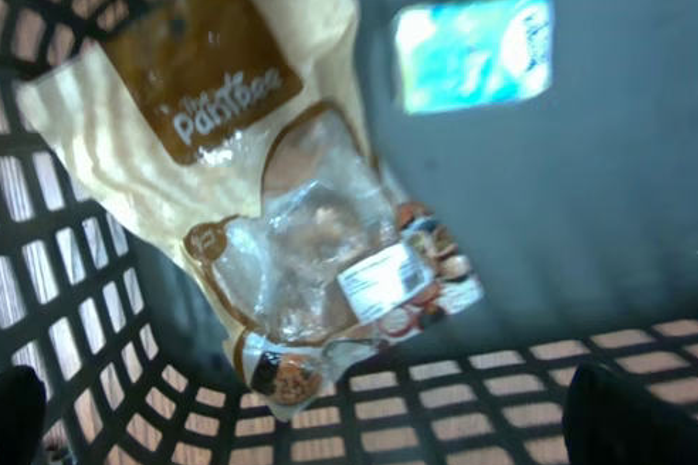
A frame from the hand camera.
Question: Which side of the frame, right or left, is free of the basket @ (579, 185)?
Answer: Left

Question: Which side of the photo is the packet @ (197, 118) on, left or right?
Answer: Left

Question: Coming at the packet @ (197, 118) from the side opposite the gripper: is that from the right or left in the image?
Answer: Left

